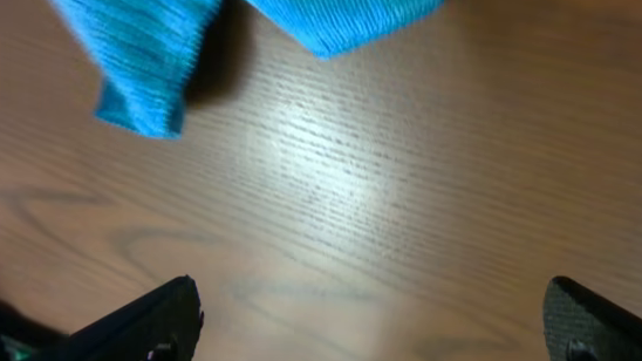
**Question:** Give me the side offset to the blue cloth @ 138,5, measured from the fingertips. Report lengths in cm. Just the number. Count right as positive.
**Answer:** -9.3

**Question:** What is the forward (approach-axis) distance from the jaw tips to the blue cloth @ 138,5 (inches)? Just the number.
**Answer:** 3.7

